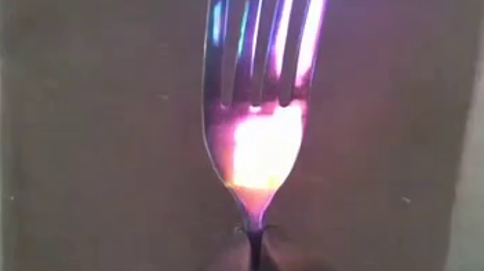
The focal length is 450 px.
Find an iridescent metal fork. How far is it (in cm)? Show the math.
Pixel: (254, 116)
Edge pixels: (204, 63), (309, 81)
Size in the image = √((309 - 204)² + (81 - 63)²) = 107 px
Real size ≈ 2.5 cm
Depth = focal length · real size / size in the image = 450 · 2.5 / 107 = 10.5 cm
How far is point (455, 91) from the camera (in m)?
0.110
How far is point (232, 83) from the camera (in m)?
0.104
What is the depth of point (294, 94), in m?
0.104
